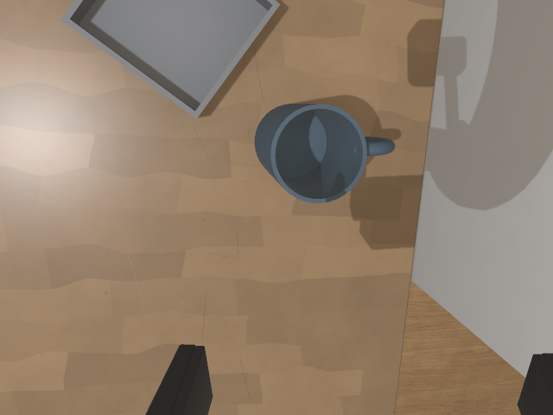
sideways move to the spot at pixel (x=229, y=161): Left: 9.9 cm.
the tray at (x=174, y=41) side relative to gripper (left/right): Left.
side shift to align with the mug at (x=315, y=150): Left: 2.5 cm.
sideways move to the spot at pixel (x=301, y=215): Left: 3.8 cm.
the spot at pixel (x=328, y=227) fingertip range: 31.1 cm.
